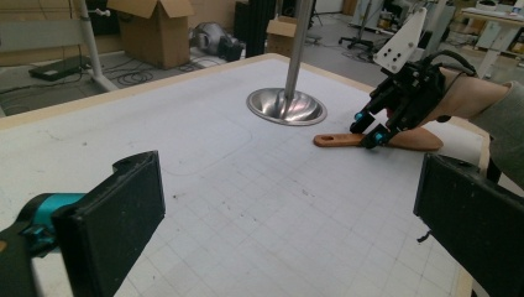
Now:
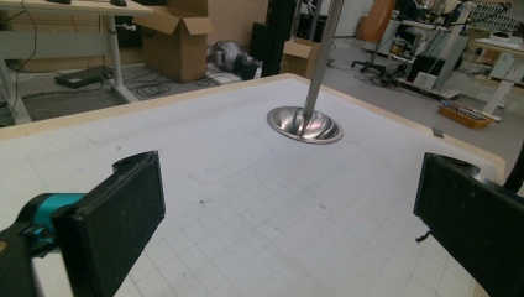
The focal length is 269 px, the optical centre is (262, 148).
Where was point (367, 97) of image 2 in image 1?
[355, 74]
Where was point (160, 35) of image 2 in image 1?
[137, 19]
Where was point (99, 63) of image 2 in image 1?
[75, 53]
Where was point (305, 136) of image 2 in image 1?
[288, 119]
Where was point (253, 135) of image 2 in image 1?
[232, 121]
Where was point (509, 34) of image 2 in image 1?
[495, 1]
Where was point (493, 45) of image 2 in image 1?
[480, 14]
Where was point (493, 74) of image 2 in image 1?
[480, 44]
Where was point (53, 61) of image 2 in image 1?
[25, 53]
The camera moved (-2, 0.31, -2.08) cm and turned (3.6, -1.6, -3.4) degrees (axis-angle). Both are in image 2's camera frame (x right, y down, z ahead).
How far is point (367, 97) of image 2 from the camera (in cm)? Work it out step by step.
In image 1: (355, 74)
Lens distortion: small
Corrected for the turn = (355, 74) rotated by (-3.6, 1.6, 3.4) degrees = (366, 97)
Parallax in x = 366 - 367 = -1 px, too small to triangulate
Depth ~ 282.9 cm
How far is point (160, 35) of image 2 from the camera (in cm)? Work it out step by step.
In image 1: (137, 19)
Lens distortion: small
Corrected for the turn = (137, 19) rotated by (-3.6, 1.6, 3.4) degrees = (156, 34)
Parallax in x = 156 - 160 = -4 px, too small to triangulate
Depth ~ 222.5 cm
